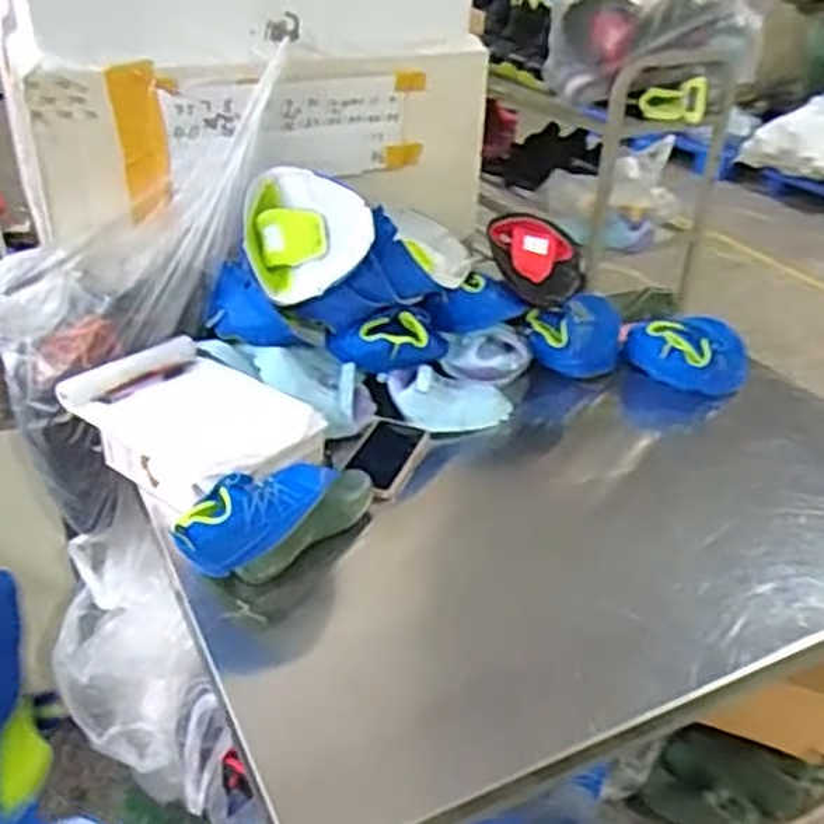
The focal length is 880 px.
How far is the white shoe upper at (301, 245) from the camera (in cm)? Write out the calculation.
Edge pixels: (287, 166), (287, 307)
Physical size ~ 18.9 cm
Size in the image = 307 - 166 = 141 px
Distance from the camera = focal length * physical size / size in the image = 880 * 18.9 / 141 = 118.0 cm
